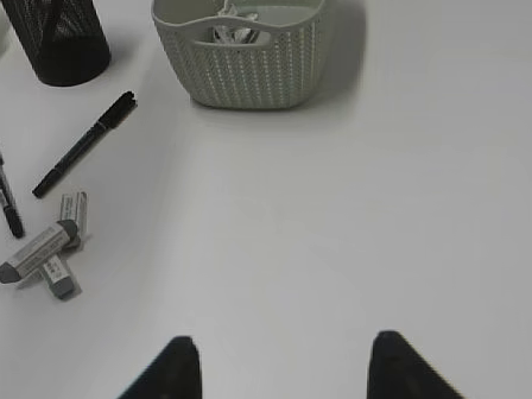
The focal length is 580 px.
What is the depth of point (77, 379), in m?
0.383
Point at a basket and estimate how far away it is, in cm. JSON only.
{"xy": [248, 59], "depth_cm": 48.0}
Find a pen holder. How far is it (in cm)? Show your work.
Location: (58, 43)
Opposite edges: (22, 45), (98, 18)
Span in the image = √((98 − 22)² + (45 − 18)²) = 81 px
True span ≈ 7.6 cm
Distance = focal length × true span ÷ span in the image = 580 × 7.6 ÷ 81 = 54.4 cm
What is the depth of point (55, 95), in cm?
57.6
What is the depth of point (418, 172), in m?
0.474
